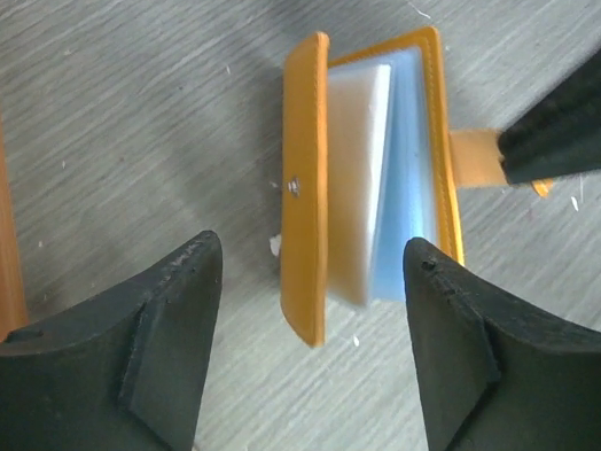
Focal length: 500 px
whats the distance to the card holder near (377,165) from the gripper fingers
I need it in inches. Roughly is fine.
Answer:
2
